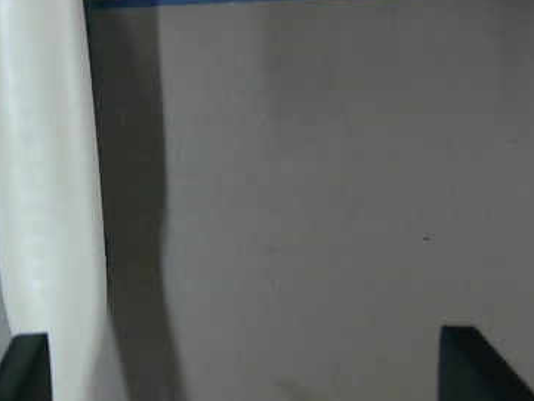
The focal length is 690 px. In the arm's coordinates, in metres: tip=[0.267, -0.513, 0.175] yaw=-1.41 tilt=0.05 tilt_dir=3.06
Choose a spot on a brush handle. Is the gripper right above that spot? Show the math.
Brush handle: pixel (30, 120)
Going straight down, the gripper lands at: (221, 190)
Error right in the image ≈ -0.068 m
Error up in the image ≈ 0.039 m
Image right, in the arm's axes = (cos(yaw), sin(yaw)) = (cos(-1.41), sin(-1.41)) = (0.160, -0.987)
Image up, in the arm's axes = (-sin(yaw), cos(yaw)) = (0.987, 0.160)
Move = error right × image right + error up × image up = -0.068 × (0.160, -0.987) + 0.039 × (0.987, 0.160) = (0.028, 0.073) m
New position = tip + move = (0.267, -0.513) + (0.028, 0.073) = (0.295, -0.440) m
Distance to move = √(0.028² + 0.073²) = 0.078 m
Lined up (within 0.02 m)? 0.078 ≥ 0.02, so no
